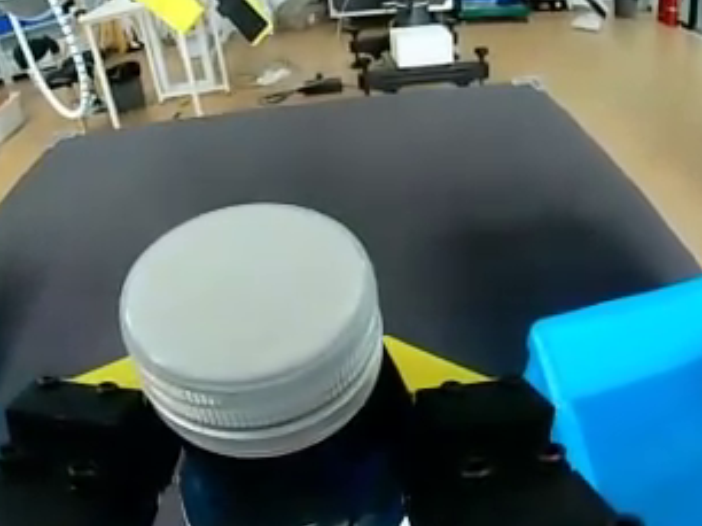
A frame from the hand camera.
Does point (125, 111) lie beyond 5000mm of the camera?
No.
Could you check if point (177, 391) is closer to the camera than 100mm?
Yes.
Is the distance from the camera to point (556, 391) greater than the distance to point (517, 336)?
No.
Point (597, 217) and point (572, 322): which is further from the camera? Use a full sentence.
Given point (597, 217) and point (572, 322), the farther one from the lens is point (597, 217).
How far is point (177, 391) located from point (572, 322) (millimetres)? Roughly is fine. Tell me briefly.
Going straight from point (177, 391) to point (572, 322) covers 194mm.
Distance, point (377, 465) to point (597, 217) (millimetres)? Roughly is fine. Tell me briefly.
The distance from point (377, 465) to point (597, 217) is 357mm.
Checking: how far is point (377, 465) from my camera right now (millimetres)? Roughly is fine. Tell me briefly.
By my estimate, point (377, 465) is 94mm from the camera.
